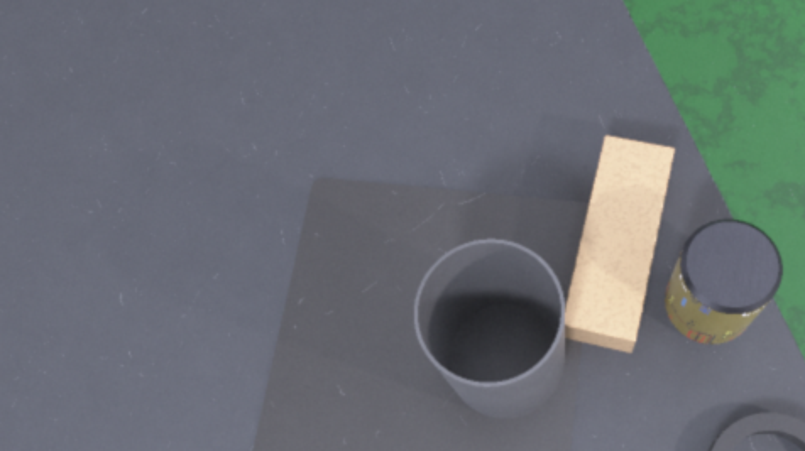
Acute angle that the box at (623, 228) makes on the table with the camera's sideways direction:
74°
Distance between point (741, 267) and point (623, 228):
11.4 centimeters
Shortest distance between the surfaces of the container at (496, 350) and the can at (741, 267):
9.3 centimeters
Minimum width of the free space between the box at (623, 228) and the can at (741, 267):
1.8 centimeters
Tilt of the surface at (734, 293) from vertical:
90°
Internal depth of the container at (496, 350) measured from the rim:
16.2 centimeters
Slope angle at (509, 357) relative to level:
0°
